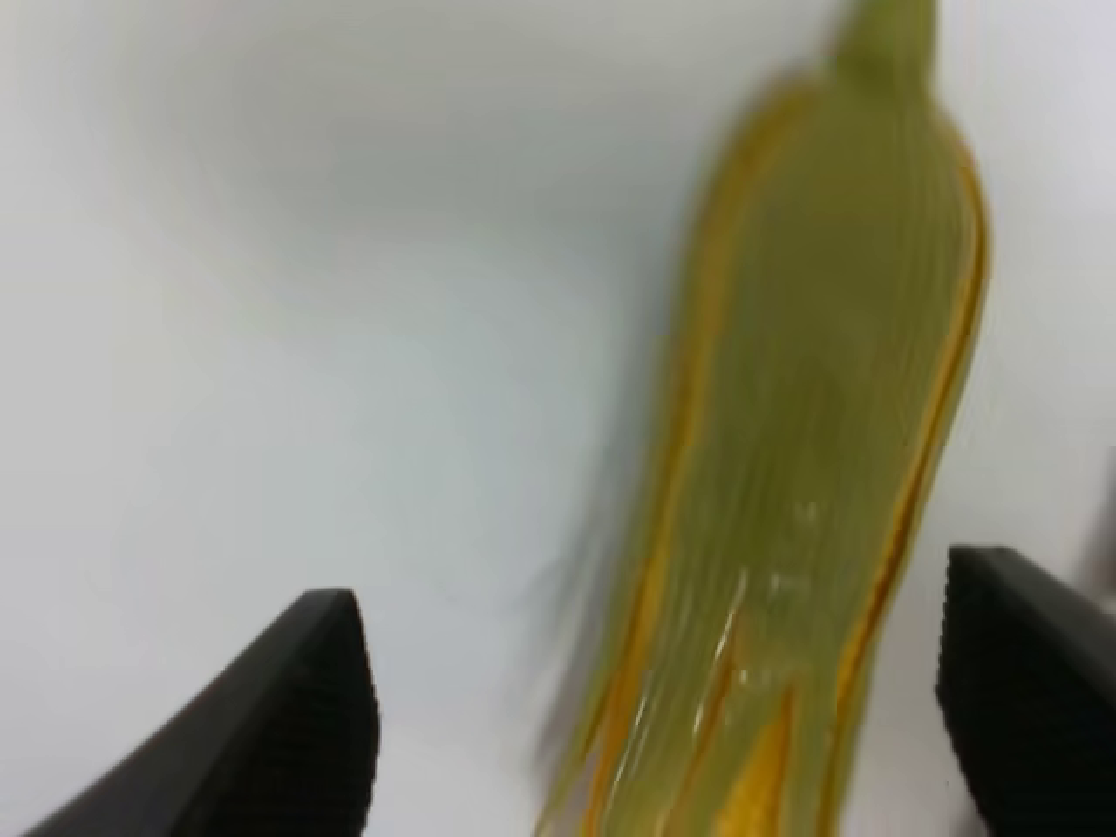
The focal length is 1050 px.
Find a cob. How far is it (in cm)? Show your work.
Position in the image: (802, 473)
Opposite edges: (654, 395), (934, 475)
Size in pixels = sqrt((934 - 654)**2 + (475 - 395)**2) = 291 px
Actual size ~ 5.4 cm
Distance = focal length * actual size / size in pixels = 1050 * 5.4 / 291 = 19.5 cm
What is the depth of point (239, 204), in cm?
21.2
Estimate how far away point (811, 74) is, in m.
0.185
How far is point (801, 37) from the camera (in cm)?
18.4
